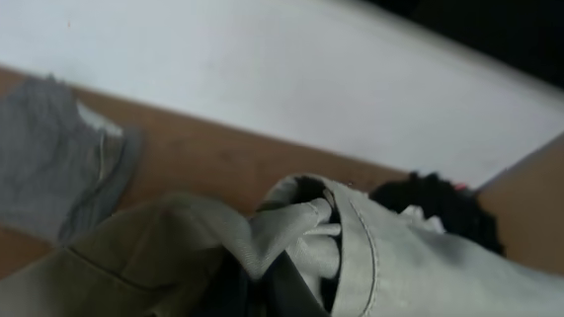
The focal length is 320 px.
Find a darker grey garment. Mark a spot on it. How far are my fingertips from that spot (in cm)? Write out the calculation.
Where the fingertips would meet: pixel (253, 255), depth ~ 9.5 cm
Darker grey garment: pixel (35, 169), depth ~ 52.0 cm
Forward = object depth - fingertip depth = 52.0 - 9.5 = 42.5 cm
Right of the fingertips ~ -36.2 cm
Down from the fingertips ~ 1.2 cm
Distance = sqrt(forward**2 + right**2 + down**2) = sqrt(42.5**2 + (-36.2)**2 + 1.2**2) = 55.8 cm
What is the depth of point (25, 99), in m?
0.56
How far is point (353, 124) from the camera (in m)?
0.84
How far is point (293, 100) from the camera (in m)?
0.77
